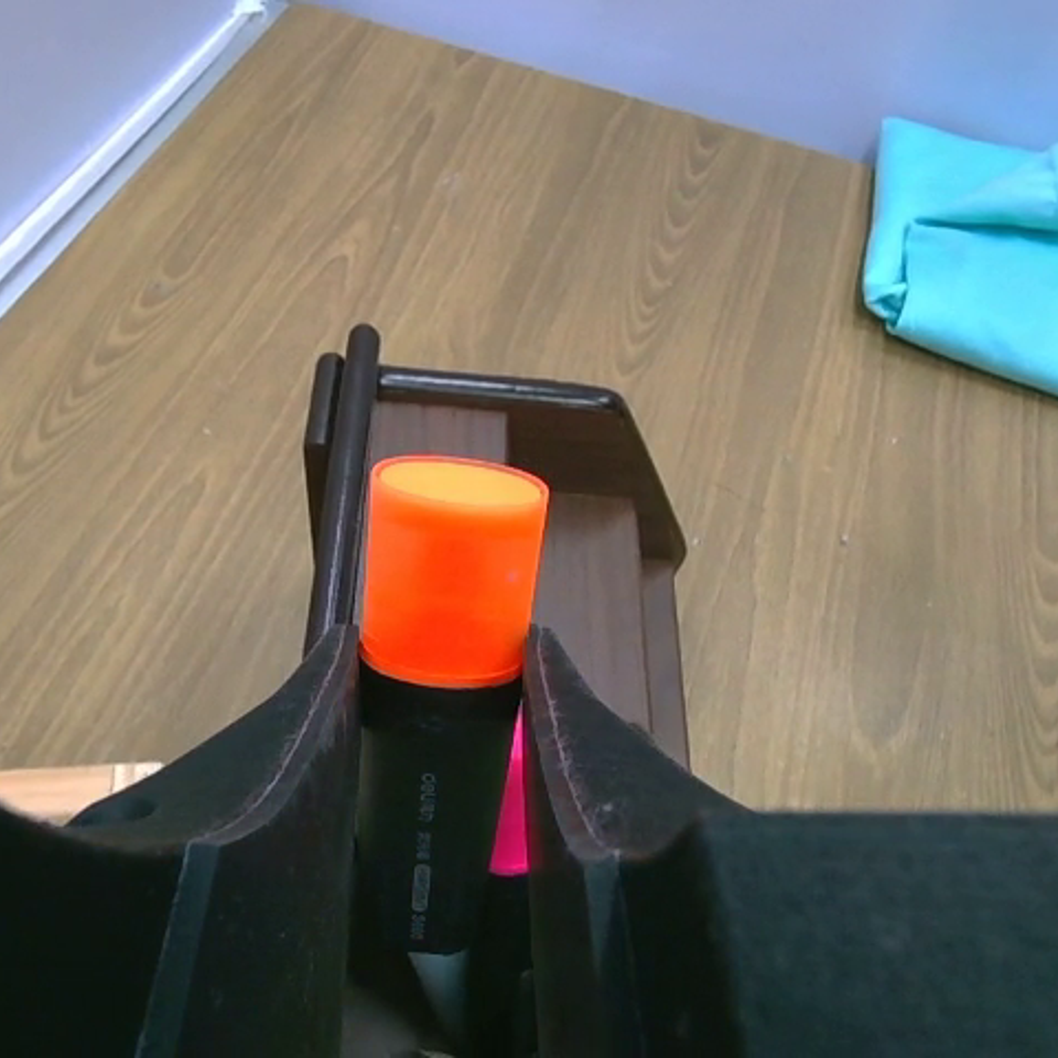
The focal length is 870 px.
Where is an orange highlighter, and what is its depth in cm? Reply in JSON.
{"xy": [457, 563], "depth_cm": 12.2}
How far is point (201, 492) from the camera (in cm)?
38.2
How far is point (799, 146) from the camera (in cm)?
53.4
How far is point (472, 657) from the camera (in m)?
0.128
